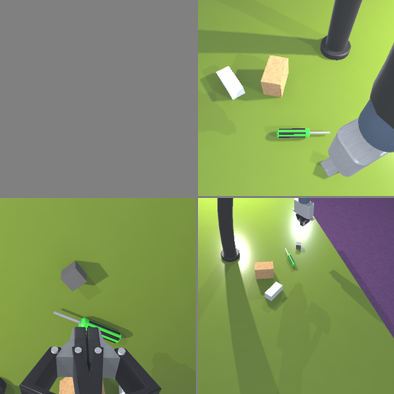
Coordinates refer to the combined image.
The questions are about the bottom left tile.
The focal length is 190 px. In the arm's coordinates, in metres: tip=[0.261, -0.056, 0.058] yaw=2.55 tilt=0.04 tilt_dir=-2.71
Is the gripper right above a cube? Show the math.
Cube: at (73, 276)
Spot straight below the gripper: (79, 263)
Error right in the image ≈ -0.008 m
Error up in the image ≈ -0.006 m
Image right, in the arm's axes = (cos(yaw), sin(yaw)) = (cos(2.55), sin(2.55)) = (-0.830, 0.558)
Image up, in the arm's axes = (-sin(yaw), cos(yaw)) = (-0.558, -0.830)
Move = error right · image right + error up · image up = -0.008 · (-0.830, 0.558) + (-0.006) · (-0.558, -0.830) = (0.010, 0.001) m
New position = tip + move = (0.261, -0.056) + (0.010, 0.001) = (0.271, -0.055) m
Length of the move = √(0.010² + 0.001²) = 0.010 m
Lined up (within 0.02 m)? 0.010 < 0.02, so yes
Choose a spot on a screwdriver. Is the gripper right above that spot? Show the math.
Screwdriver: at (104, 329)
Spot straight below the gripper: (79, 263)
Error right in the image ≈ 0.044 m
Error up in the image ≈ -0.110 m
Image right, in the arm's axes = (cos(yaw), sin(yaw)) = (cos(2.55), sin(2.55)) = (-0.830, 0.558)
Image up, in the arm's axes = (-sin(yaw), cos(yaw)) = (-0.558, -0.830)
Move = error right · image right + error up · image up = 0.044 · (-0.830, 0.558) + (-0.110) · (-0.558, -0.830) = (0.025, 0.116) m
New position = tip + move = (0.261, -0.056) + (0.025, 0.116) = (0.286, 0.060) m
Length of the move = √(0.025² + 0.116²) = 0.119 m
Lined up (within 0.02 m)? 0.119 ≥ 0.02, so no
